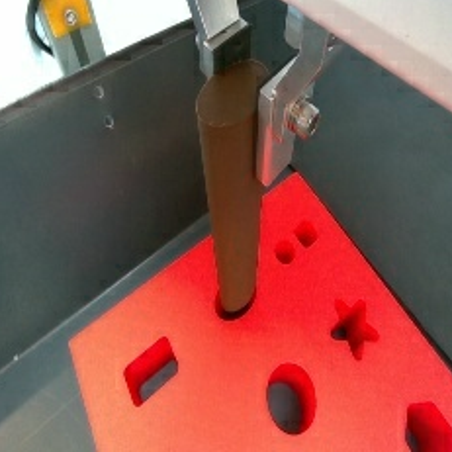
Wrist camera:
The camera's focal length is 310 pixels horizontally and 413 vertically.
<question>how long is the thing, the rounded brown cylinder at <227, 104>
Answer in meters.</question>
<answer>Roughly 0.146 meters at its longest.</answer>
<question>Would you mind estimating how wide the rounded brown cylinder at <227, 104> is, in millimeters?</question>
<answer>28 millimeters wide.</answer>
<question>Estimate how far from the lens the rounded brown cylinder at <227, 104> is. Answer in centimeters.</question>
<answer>I'd estimate 12.7 centimeters.</answer>
